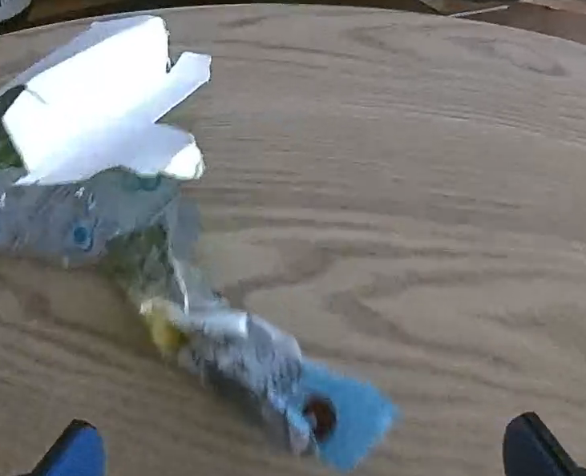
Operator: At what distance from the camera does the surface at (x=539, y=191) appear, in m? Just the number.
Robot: 0.177
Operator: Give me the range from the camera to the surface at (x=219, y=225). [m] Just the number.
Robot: 0.174
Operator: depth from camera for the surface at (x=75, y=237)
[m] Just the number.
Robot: 0.154
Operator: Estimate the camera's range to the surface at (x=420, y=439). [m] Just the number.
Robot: 0.123
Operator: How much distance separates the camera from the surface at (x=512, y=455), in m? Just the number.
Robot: 0.095
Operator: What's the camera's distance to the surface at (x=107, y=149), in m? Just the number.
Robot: 0.142
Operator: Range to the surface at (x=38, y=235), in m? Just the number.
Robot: 0.157
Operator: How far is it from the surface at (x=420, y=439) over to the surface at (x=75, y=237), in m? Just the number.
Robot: 0.125
